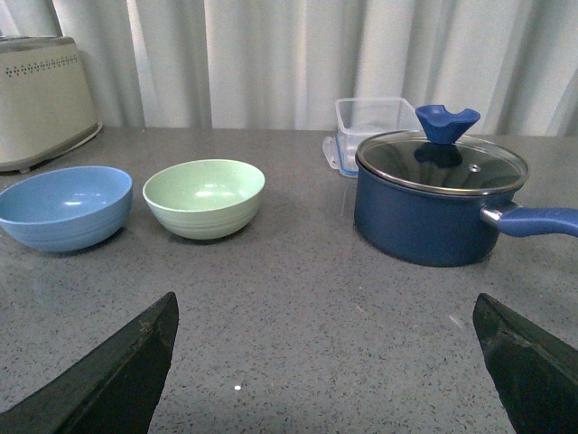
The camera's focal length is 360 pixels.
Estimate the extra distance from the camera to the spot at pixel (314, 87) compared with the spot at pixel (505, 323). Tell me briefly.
Just about 61.5 cm.

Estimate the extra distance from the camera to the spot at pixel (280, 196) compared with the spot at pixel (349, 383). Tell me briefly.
Just about 24.2 cm.

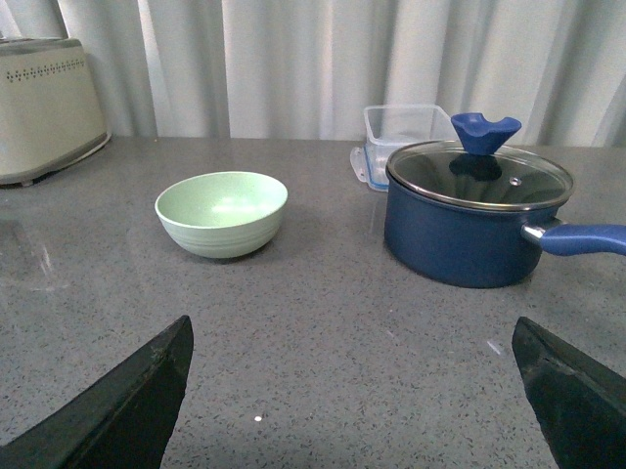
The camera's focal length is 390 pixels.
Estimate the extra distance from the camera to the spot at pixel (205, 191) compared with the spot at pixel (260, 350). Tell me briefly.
Just about 15.4 cm.

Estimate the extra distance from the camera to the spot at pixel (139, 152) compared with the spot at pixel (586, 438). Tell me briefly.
Just about 62.7 cm.

